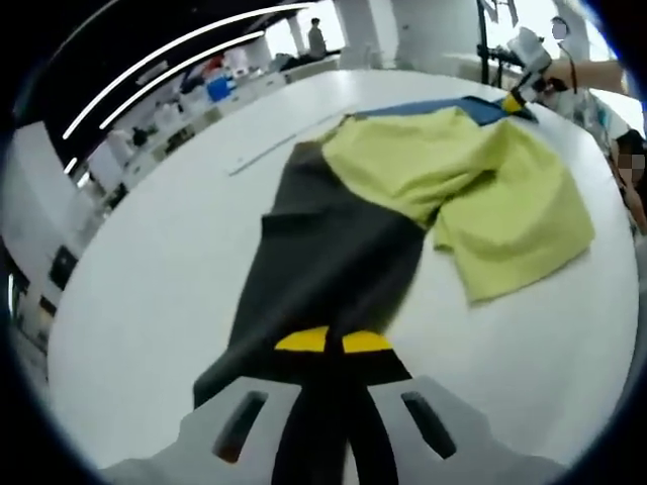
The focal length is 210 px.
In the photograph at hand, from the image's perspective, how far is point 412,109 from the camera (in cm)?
29.8

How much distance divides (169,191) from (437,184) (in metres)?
0.47

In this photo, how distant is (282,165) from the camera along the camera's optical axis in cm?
26.5

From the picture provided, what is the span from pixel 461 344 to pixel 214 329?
0.17 meters

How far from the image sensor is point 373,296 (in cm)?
12.4

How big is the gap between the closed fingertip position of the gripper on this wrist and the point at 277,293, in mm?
38

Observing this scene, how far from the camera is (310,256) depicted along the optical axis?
0.15 meters

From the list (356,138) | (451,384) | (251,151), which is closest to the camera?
(451,384)

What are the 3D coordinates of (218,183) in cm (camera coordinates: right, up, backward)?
(-17.0, 8.2, -28.6)

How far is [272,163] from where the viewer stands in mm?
277

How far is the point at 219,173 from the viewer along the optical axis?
310 mm

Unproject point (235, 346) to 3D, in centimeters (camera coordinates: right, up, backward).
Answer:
(-6.1, -6.9, -11.4)

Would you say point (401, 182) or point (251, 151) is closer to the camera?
point (401, 182)

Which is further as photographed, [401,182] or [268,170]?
[268,170]

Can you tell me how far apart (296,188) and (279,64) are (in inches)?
175.00

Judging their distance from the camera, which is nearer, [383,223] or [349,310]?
[349,310]

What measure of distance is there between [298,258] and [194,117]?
2.19 meters

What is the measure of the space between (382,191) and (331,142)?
0.10 metres

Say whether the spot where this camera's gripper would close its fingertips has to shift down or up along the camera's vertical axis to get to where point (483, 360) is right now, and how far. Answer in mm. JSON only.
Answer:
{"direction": "down", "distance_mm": 19}

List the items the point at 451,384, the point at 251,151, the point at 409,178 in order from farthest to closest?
the point at 251,151 → the point at 409,178 → the point at 451,384

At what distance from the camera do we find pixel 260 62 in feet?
13.32

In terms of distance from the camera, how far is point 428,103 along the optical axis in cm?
31.6

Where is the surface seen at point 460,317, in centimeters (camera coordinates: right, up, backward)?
(7.7, -4.8, -10.5)

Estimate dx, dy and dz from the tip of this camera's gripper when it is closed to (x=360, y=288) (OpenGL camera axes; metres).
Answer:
(0.020, 0.020, 0.000)

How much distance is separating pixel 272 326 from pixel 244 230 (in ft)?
0.38

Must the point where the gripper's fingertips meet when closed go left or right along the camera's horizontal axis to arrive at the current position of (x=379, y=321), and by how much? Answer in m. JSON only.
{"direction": "right", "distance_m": 0.031}

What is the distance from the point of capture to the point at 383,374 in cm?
6.7
